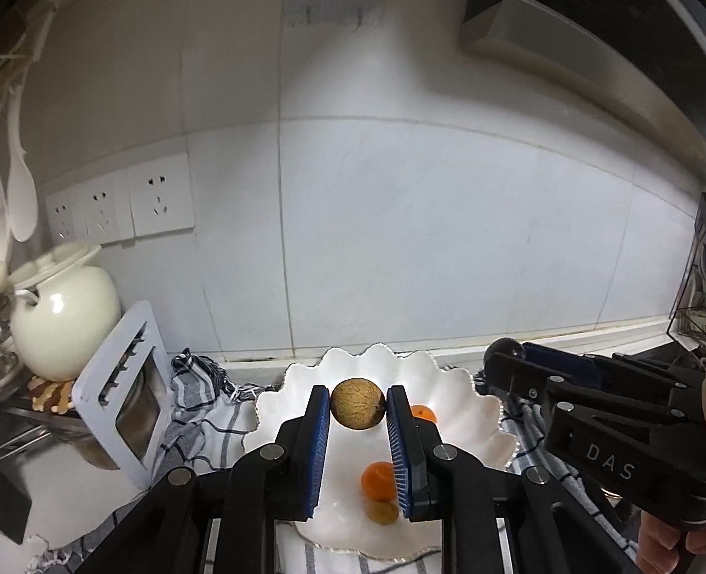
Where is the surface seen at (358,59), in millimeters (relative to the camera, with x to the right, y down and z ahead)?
(5, -252, 273)

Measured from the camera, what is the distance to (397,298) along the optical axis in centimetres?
40.8

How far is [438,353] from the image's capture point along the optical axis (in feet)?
1.455

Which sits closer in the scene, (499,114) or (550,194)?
(499,114)

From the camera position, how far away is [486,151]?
333 mm

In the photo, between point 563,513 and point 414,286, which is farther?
point 414,286

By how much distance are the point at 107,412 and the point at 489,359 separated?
1.064 feet

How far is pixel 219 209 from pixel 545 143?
43.0 cm

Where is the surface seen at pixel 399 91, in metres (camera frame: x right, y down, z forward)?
(0.050, -0.221, 0.294)

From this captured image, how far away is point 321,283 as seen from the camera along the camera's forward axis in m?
0.385

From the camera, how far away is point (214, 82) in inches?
10.31

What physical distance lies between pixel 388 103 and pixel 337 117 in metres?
0.059

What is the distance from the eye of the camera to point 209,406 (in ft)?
1.166

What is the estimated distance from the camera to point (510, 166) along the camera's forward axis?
1.125 feet

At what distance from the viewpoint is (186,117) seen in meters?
0.273

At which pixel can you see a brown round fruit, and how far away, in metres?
(357, 404), 0.116 metres

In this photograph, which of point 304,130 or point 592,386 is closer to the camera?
point 592,386

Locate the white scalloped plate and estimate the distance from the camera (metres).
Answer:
(467, 426), 0.330 metres

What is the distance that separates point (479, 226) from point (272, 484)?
385 millimetres
